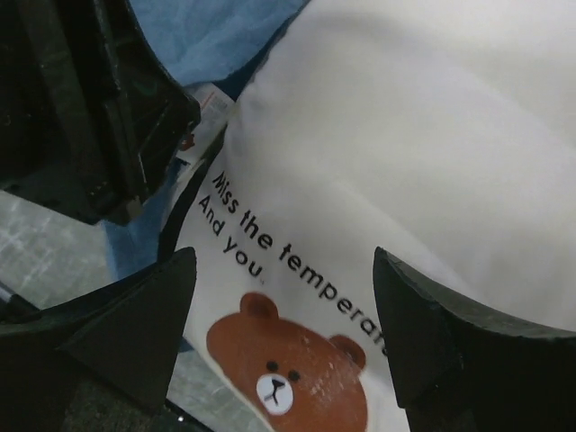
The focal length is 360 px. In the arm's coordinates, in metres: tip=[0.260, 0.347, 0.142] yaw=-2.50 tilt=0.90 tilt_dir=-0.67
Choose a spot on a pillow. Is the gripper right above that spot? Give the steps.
Pillow: at (414, 135)
Going straight down, the gripper lands at: (298, 252)
Gap right in the image ≈ 0.053 m
Gap up in the image ≈ 0.054 m
Image right, in the arm's axes = (cos(yaw), sin(yaw)) = (cos(-2.50), sin(-2.50)) = (-0.801, -0.598)
Image up, in the arm's axes = (-sin(yaw), cos(yaw)) = (0.598, -0.801)
Move = gap right · image right + gap up · image up = 0.053 · (-0.801, -0.598) + 0.054 · (0.598, -0.801) = (-0.010, -0.075) m
Target = tip + move = (0.260, 0.347) + (-0.010, -0.075) = (0.250, 0.272) m
Length of the move = √((-0.010)² + (-0.075)²) = 0.076 m
Lined up (within 0.02 m)? 0.076 ≥ 0.02, so no
